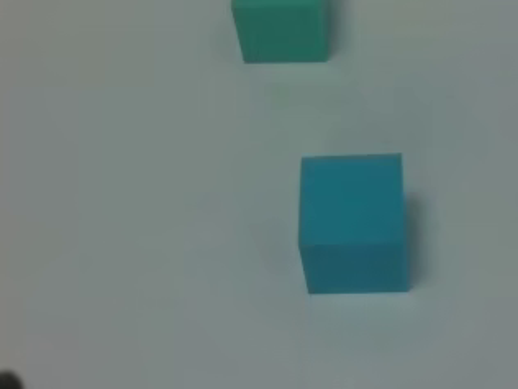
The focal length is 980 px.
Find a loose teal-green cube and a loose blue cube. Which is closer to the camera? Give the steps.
Loose teal-green cube: pixel (284, 2), depth ≈ 42.3 cm
Loose blue cube: pixel (353, 224), depth ≈ 35.0 cm
Compare the depths: 35.0 < 42.3
Closer: loose blue cube
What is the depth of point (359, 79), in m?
0.446
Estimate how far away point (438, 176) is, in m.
0.409
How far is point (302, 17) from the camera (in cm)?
42.8
